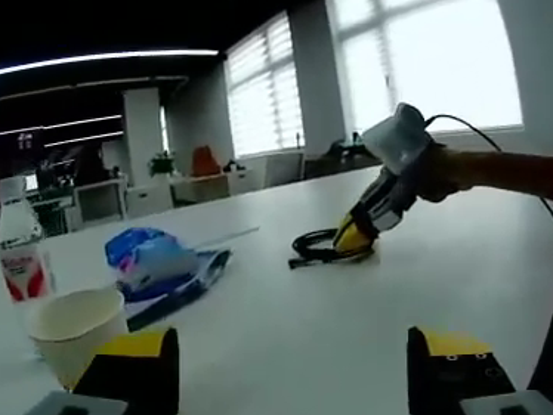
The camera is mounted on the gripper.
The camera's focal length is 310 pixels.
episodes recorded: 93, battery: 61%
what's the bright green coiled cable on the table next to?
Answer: the coiled cable is black, not bright green, and it's right by the yellow tip of the gripper.
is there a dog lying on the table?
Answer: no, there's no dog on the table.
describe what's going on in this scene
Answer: an arm reaches in from the right with a hand-held gripper, working at a coiled black cable on a pale table. on the left there's a cup, a bottle with a red and white label and a crumpled blue and clear plastic item. behind that is an office-like room with desks, bright windows and long ceiling lights.
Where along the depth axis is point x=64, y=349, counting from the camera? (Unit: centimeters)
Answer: I'd say 12.9 cm.
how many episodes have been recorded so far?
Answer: 93 episodes have been recorded.
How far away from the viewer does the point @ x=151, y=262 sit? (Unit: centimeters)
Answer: It's about 36.6 cm away.
